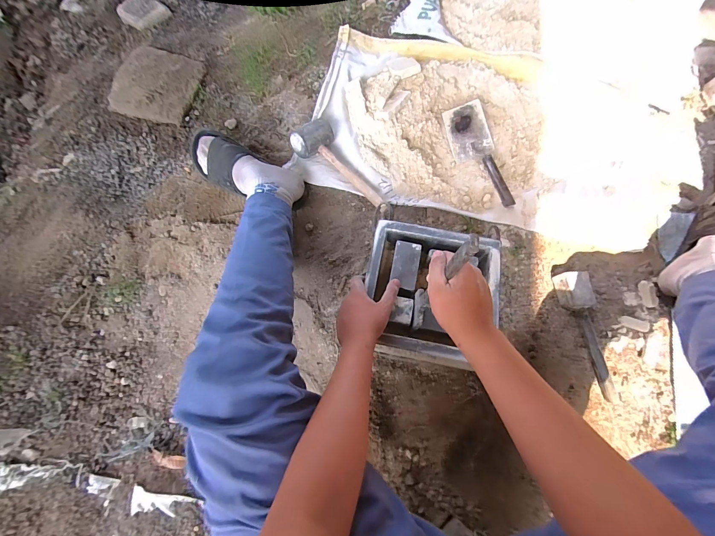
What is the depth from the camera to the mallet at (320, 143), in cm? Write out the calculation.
Edge pixels: (311, 120), (383, 219)
Real size across the line of sight ≈ 29.1 cm
Apparent size = √((383 - 311)² + (219 - 120)²) = 122 px
Focal length ≈ 320 px
Distance from the camera = focal length · real size / apparent size = 320 · 29.1 / 122 = 76.3 cm
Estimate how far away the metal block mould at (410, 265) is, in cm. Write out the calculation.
Edge pixels: (432, 227), (432, 362)
Real size across the line of sight ≈ 26.7 cm
Apparent size = 362 - 227 = 135 px
Distance from the camera = focal length · real size / apparent size = 320 · 26.7 / 135 = 63.3 cm
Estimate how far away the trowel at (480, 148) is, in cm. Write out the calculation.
Edge pixels: (468, 102), (505, 207)
Real size across the line of sight ≈ 27.5 cm
Apparent size = √((505 - 468)² + (207 - 102)²) = 111 px
Distance from the camera = focal length · real size / apparent size = 320 · 27.5 / 111 = 79.3 cm
